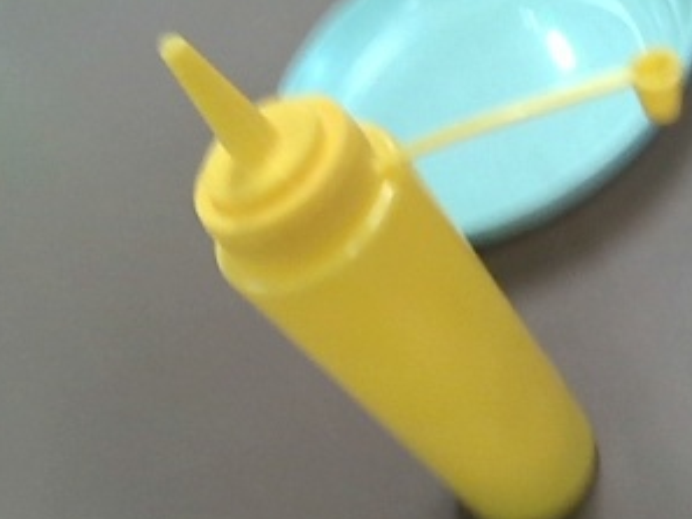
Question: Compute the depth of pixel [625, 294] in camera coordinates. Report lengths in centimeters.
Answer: I'd estimate 30.4 cm.

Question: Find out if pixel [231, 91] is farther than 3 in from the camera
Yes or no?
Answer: yes

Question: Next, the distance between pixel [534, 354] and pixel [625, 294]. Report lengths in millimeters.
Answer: Estimated: 82 mm.

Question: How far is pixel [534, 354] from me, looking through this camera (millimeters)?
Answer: About 238 mm.

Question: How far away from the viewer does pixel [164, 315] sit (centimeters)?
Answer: It's 42.5 cm away.

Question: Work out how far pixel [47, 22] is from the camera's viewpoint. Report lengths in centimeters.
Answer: Around 71.3 cm.

